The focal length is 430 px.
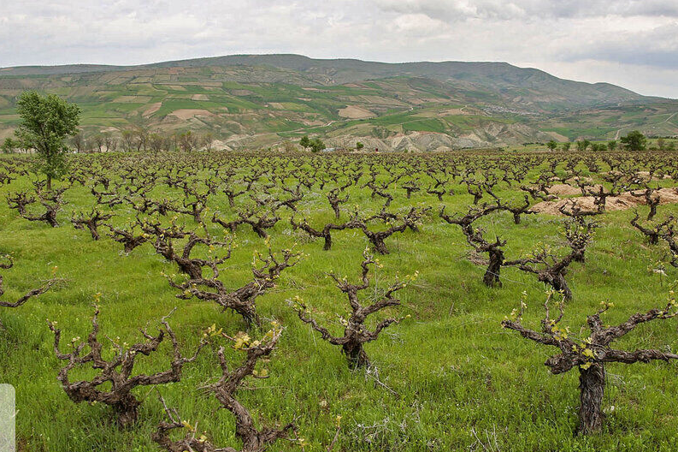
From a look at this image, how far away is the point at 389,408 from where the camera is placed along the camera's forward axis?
8.66 m

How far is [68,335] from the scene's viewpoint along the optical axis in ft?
38.6

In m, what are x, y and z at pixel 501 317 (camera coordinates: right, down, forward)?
(5.15, 2.92, 13.51)

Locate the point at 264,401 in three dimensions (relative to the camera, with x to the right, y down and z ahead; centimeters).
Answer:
(-159, 377, 901)

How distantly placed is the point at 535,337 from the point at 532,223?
2246cm

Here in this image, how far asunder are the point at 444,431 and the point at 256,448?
4.18 metres

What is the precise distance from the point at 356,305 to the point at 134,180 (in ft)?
179

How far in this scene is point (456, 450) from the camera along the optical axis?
741 centimetres

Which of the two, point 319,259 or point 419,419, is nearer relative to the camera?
point 419,419

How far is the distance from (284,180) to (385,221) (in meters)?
33.5

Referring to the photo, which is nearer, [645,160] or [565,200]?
[565,200]

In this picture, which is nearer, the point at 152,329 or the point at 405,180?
the point at 152,329

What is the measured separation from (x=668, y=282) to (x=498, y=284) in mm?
6644

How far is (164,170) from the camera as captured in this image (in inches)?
2844

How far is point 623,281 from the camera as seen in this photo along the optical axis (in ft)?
57.3

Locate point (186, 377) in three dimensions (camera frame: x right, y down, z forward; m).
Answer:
(-3.51, 3.50, 9.75)

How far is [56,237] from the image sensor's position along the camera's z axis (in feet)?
80.3

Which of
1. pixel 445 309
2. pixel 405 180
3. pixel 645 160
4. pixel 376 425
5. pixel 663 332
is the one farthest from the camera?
pixel 645 160

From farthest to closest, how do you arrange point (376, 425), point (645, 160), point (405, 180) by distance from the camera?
point (645, 160), point (405, 180), point (376, 425)

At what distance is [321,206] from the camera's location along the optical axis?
1436 inches

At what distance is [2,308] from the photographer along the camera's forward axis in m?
13.5

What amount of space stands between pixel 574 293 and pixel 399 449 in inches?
452

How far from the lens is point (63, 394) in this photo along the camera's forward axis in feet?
29.2
